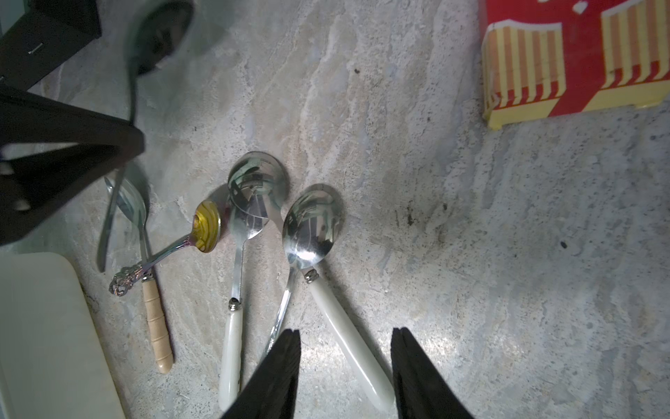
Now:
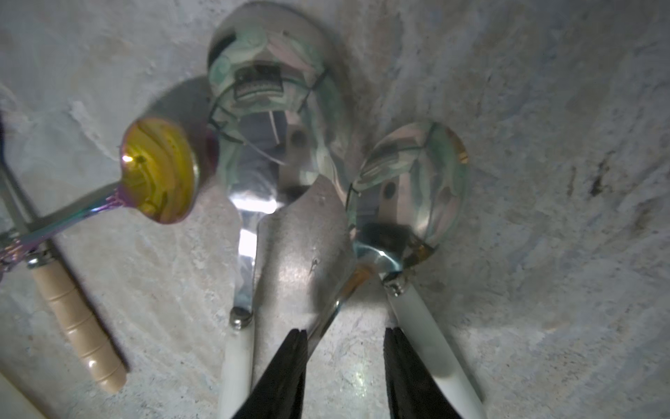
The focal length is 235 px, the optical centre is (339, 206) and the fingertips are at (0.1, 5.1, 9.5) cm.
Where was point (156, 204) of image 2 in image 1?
[204, 239]
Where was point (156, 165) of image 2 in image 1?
[206, 221]
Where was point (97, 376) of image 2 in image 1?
[157, 357]
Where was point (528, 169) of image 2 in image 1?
[373, 213]
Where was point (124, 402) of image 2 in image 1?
[167, 390]
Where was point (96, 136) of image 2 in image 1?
[185, 211]
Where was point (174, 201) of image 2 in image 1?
[211, 237]
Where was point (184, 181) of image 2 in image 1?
[215, 227]
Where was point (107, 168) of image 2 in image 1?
[186, 227]
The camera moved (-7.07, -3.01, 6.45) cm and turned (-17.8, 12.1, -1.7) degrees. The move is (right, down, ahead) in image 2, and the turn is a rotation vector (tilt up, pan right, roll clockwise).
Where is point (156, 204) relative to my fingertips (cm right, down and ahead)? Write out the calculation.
Same point in image 1: (204, 239)
Lens distortion: small, but non-square pixels can throw off triangulation
Estimated depth ≈ 8.4 cm
Right of the camera = (x − centre x) × depth ÷ focal length = (156 − 339) × 8.4 ÷ 235 = -6.5 cm
Down from the camera = (y − centre y) × depth ÷ focal length = (204 − 206) × 8.4 ÷ 235 = -0.1 cm
Offset = (right, down, depth) − fingertips = (-6.5, -0.1, 8.4) − (0.1, 5.1, 9.5) = (-6.6, -5.2, -1.1) cm
Between the fingers? no
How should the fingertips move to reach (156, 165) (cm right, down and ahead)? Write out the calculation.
Same point in image 1: (206, 221)
Lens distortion: small
Without the rotation = (206, 221) rotated by (17.8, -12.1, 1.7) degrees = (124, 137)
Disparity in x = 124 − 156 = -32 px
Pixels from centre = 124 − 339 = -215 px
Depth = (focal length × move right − pixels from centre × move ahead) ÷ disparity = (235 × (-7.07) − (-215) × 6.45) ÷ (-32) = (-1661.45 − (-1386.75)) ÷ (-32) = -274.7 ÷ (-32) = 8.6 cm
Right of the camera = (x − centre x) × depth ÷ focal length = (156 − 339) × 8.6 ÷ 235 = -6.7 cm
Down from the camera = (y − centre y) × depth ÷ focal length = (165 − 206) × 8.6 ÷ 235 = -1.5 cm
Offset = (right, down, depth) − fingertips = (-6.7, -1.5, 8.6) − (0.1, 5.1, 9.5) = (-6.8, -6.6, -0.9) cm
Between the fingers? no
